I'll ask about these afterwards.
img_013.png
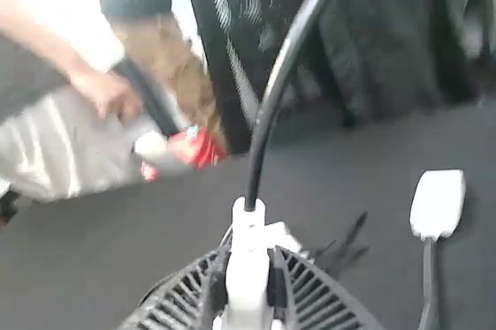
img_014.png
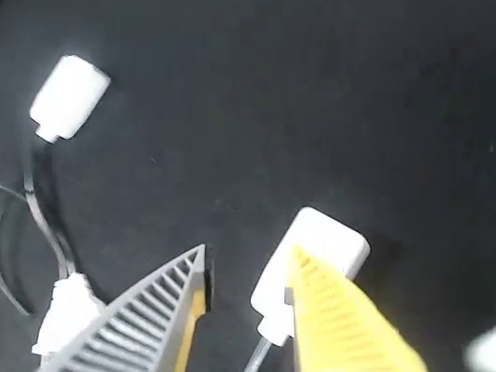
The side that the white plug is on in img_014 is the left.
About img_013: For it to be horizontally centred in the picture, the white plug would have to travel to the left.
